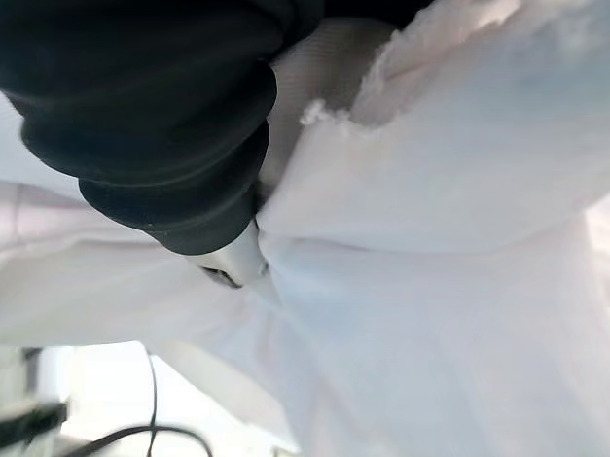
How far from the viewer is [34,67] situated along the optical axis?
0.126 feet

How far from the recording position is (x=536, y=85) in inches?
2.45

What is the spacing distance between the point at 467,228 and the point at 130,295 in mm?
169

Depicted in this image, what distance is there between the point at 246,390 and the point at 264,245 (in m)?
0.108

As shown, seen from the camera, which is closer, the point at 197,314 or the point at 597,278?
the point at 597,278

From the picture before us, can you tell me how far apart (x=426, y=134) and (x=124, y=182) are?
2.63 inches

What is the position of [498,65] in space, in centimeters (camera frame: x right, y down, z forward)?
(3.8, -3.2, 6.3)

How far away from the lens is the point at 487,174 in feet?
0.255

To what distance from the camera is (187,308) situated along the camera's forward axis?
0.162m

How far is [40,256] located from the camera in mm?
164

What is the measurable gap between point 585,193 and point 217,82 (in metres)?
0.089

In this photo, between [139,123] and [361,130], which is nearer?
[139,123]

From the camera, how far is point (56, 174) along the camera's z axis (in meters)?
0.120

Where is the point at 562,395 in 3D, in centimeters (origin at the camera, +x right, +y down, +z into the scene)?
(9.3, 6.1, 11.1)

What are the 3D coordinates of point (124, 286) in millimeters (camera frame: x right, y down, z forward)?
(-101, 32, 166)

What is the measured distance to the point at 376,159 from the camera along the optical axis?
82 mm

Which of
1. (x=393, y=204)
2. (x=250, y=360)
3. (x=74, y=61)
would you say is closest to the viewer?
(x=74, y=61)

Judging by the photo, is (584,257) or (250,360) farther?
(250,360)

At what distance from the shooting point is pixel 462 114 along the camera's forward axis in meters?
0.070

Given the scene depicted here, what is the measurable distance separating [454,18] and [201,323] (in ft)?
0.525

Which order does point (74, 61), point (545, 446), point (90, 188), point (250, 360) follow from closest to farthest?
point (74, 61), point (90, 188), point (545, 446), point (250, 360)

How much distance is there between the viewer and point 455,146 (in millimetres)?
74
